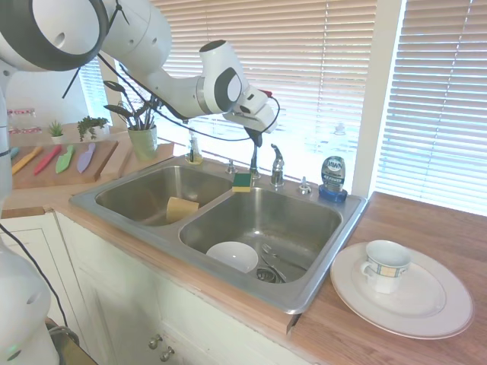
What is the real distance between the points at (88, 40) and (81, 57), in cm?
2.0
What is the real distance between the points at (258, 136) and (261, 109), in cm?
13.8
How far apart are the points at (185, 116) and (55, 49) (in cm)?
42.0
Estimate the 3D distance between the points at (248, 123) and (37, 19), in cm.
58.4
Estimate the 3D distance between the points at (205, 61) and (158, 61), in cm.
19.2
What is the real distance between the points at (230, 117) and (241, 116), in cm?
6.0
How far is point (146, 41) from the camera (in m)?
0.46
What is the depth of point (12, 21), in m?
0.29
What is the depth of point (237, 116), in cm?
85.6
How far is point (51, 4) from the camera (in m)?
0.30
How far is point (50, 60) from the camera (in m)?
0.32
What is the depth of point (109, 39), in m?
0.44
